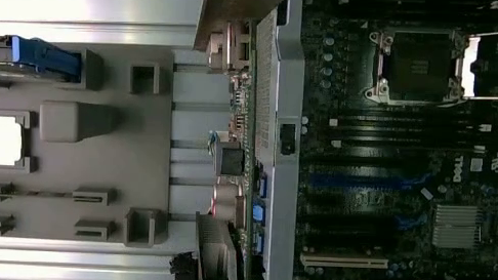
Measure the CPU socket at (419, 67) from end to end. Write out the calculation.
Physical span ≈ 8.4 cm
Edge pixels: (373, 65), (460, 69)
Apparent span = √((460 − 373)² + (69 − 65)²) = 87 px
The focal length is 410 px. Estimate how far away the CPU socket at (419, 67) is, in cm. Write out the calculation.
Depth = focal length × physical span / apparent span = 410 × 8.4 / 87 = 39.6 cm
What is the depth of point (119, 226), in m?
0.431
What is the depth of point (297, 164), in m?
0.257
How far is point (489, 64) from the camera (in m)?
0.391
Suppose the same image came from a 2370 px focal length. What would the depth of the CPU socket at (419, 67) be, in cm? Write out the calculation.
Depth = focal length × physical span / apparent span = 2370 × 8.4 / 87 = 228.8 cm
